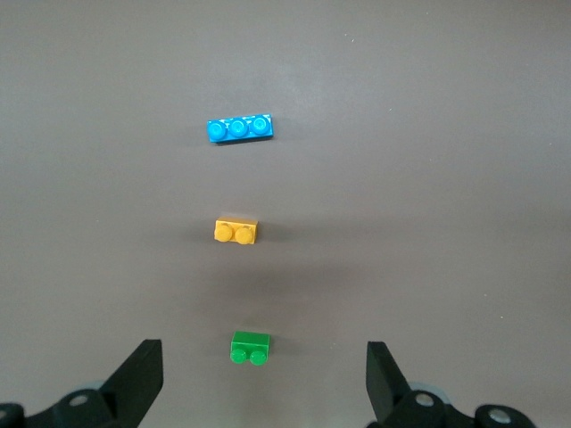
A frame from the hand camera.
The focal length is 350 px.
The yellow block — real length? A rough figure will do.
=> 6 centimetres
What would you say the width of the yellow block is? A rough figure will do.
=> 4 centimetres
